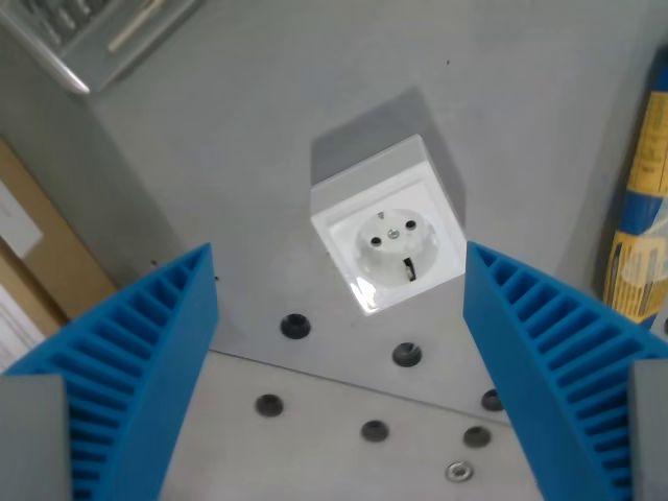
**Question:** If I'm looking through this camera, how far away is point column 320, row 218 (cm)? Reply in plain English.
**Answer:** Looking through the camera, point column 320, row 218 is about 29.8 centimeters away.

**Question:** Is it point column 403, row 384 or point column 398, row 194 that's farther from the camera? Reply in plain English.
**Answer:** From the camera's viewpoint, the farther of point column 403, row 384 and point column 398, row 194 is point column 403, row 384.

**Question:** What depth would a depth sensor at the camera report for point column 372, row 285 (cm)? Reply in plain English.
**Answer:** The distance from the camera to point column 372, row 285 is 31.2 centimeters.

**Question:** Depth of point column 409, row 81 from the viewer (cm)? Reply in plain English.
**Answer:** Looking through the camera, point column 409, row 81 is about 31.5 centimeters away.

**Question:** Depth of point column 640, row 109 from the viewer (cm)? Reply in plain English.
**Answer:** The distance from the camera to point column 640, row 109 is 31.9 centimeters.

